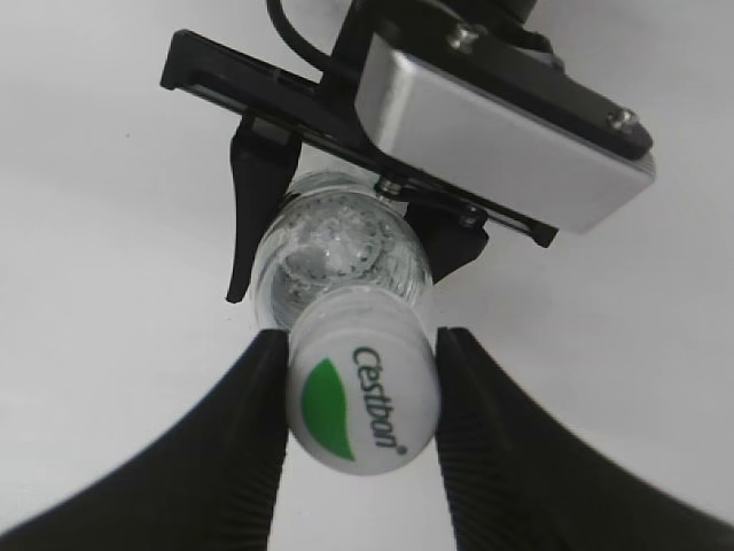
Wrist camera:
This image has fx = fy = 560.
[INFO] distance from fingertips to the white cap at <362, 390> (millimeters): 16
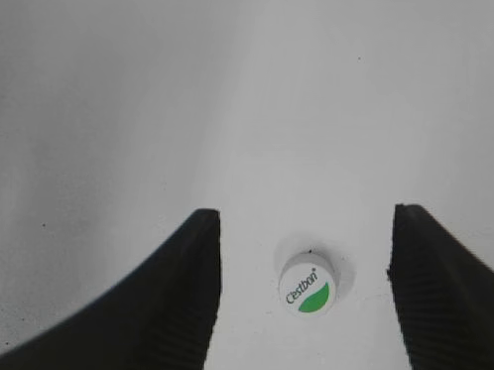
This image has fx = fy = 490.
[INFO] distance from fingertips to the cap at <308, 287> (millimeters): 143
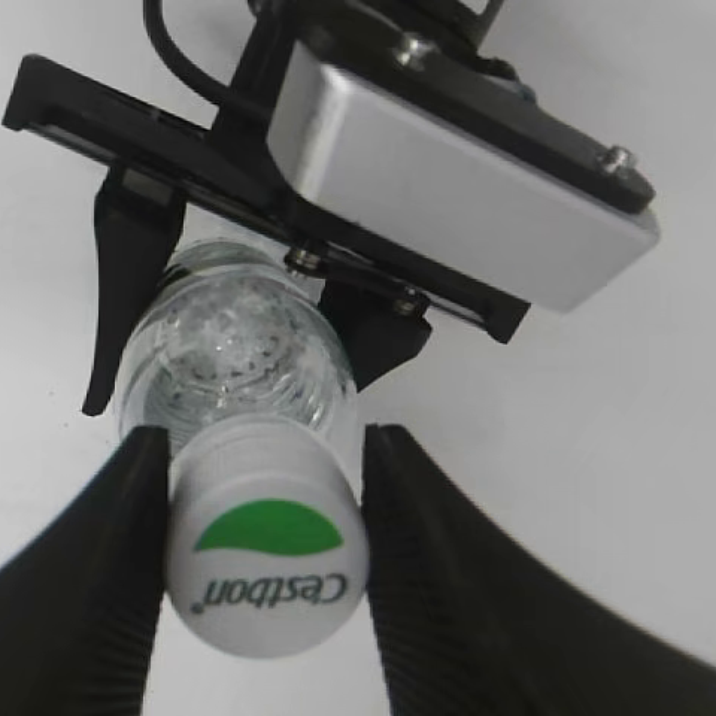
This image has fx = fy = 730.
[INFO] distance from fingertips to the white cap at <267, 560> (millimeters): 21
